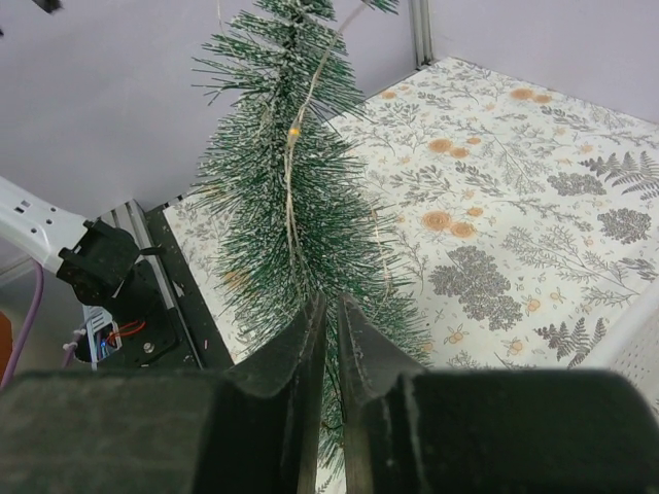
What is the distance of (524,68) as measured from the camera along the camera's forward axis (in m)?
0.751

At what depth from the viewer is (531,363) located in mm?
412

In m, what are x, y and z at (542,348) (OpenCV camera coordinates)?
(0.219, 0.102, 0.420)

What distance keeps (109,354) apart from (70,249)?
169mm

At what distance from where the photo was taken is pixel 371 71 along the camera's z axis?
0.918 metres

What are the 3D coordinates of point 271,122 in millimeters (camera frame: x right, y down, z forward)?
(-30, -63, 197)

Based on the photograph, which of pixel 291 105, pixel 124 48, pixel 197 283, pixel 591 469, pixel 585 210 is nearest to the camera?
pixel 591 469

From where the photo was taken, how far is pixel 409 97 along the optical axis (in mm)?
822

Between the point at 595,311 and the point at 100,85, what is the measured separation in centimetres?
79.3

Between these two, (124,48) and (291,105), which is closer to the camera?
(291,105)

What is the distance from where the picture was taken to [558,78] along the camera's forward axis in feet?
2.310

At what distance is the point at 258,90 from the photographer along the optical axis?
190mm

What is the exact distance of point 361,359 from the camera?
0.274 ft

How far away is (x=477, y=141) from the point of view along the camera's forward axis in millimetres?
675

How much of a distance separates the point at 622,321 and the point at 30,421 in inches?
15.04

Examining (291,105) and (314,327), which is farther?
(291,105)

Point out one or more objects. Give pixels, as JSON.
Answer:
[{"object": "thin light wire", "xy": [292, 132]}]

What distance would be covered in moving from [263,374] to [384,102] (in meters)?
0.835
